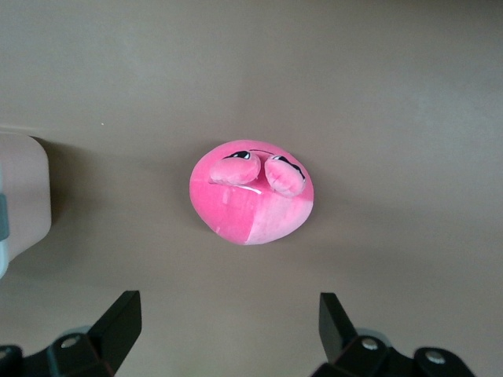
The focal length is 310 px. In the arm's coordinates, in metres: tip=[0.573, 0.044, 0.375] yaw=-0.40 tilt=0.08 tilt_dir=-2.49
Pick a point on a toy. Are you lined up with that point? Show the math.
Toy: pixel (252, 192)
Where the gripper would land: (250, 201)
Gap right in the image ≈ 0.003 m
Gap up in the image ≈ 0.012 m
Image right, in the arm's axes = (cos(yaw), sin(yaw)) = (cos(-0.40), sin(-0.40)) = (0.921, -0.389)
Image up, in the arm's axes = (-sin(yaw), cos(yaw)) = (0.389, 0.921)
Move = gap right × image right + gap up × image up = 0.003 × (0.921, -0.389) + 0.012 × (0.389, 0.921) = (0.007, 0.010) m
Target = tip + move = (0.573, 0.044) + (0.007, 0.010) = (0.580, 0.054) m
Length of the move = √(0.007² + 0.010²) = 0.012 m
Lined up (within 0.02 m)? 0.012 < 0.02, so yes
